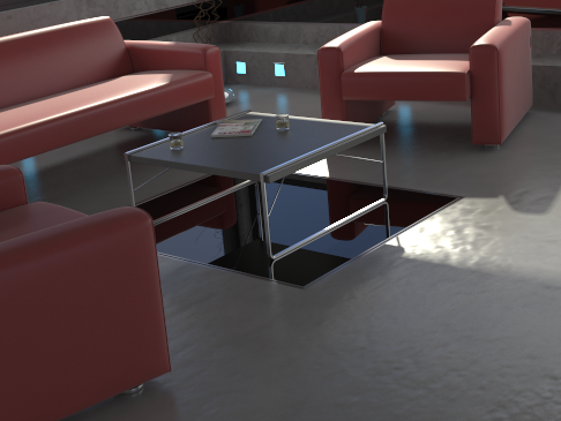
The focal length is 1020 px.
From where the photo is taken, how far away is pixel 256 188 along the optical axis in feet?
19.7

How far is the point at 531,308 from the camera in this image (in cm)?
418

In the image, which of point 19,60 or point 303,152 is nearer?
point 303,152

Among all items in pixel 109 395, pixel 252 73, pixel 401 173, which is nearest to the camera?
pixel 109 395

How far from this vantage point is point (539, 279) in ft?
14.6

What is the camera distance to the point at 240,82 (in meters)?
9.01

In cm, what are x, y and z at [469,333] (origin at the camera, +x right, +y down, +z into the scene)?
(72, 47, 401)

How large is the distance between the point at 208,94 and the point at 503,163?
204cm

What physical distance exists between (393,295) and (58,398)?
157 cm

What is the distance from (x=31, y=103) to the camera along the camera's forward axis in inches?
254

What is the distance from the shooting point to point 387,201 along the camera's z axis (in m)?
5.61

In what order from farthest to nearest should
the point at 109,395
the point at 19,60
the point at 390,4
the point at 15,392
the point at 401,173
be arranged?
the point at 390,4 > the point at 19,60 > the point at 401,173 > the point at 109,395 > the point at 15,392

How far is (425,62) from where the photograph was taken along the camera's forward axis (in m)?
6.52

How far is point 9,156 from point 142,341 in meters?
2.40

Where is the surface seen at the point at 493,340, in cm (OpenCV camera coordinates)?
(80, 49, 394)

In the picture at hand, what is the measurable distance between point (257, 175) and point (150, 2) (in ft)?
14.2

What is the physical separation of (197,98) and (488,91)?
1906 millimetres

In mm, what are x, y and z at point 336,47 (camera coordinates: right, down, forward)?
(358, -1043, 6545)

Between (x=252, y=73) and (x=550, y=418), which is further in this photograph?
(x=252, y=73)

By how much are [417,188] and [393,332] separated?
1.84m

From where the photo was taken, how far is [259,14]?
9149 millimetres

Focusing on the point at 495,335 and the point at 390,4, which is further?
the point at 390,4

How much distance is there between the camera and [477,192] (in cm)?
563
